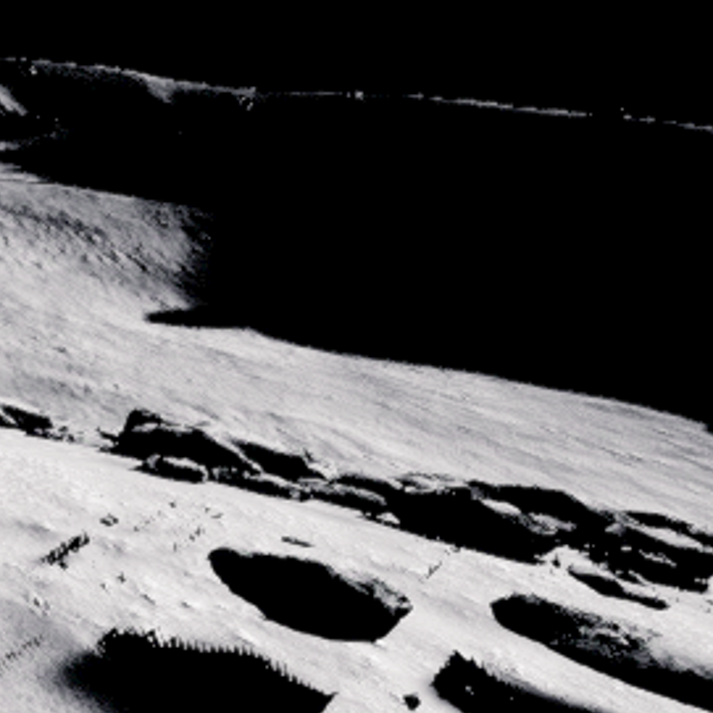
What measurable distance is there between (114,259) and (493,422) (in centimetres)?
3905

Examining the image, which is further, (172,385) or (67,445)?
(172,385)

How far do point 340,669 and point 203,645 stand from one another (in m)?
0.56

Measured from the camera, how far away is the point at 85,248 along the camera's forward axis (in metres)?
70.4

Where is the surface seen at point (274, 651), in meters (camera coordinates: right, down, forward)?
(-0.36, 1.14, 3.50)

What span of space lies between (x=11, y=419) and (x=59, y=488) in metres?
4.80

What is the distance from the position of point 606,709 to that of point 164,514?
2424mm

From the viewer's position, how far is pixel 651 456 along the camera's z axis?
1784 inches

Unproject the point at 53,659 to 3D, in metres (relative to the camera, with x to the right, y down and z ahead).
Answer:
(-1.03, 1.01, 2.84)

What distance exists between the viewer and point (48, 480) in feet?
16.8

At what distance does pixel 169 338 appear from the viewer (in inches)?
2091

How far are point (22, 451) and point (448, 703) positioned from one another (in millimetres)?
3607

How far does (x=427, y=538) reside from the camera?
23.8 feet

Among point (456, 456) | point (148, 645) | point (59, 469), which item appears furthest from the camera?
point (456, 456)

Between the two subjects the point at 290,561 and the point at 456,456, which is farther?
the point at 456,456

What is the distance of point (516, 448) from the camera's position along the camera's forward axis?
41.0 metres

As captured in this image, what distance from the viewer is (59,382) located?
33479mm

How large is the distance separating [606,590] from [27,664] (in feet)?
11.9

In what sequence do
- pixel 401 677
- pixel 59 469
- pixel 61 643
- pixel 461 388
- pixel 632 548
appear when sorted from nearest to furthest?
pixel 61 643 < pixel 401 677 < pixel 59 469 < pixel 632 548 < pixel 461 388

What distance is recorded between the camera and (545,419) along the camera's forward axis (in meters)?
48.7

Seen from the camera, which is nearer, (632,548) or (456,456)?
(632,548)

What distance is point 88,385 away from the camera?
34165 millimetres

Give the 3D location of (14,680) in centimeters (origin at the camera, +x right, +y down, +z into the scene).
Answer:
(-108, 100, 262)
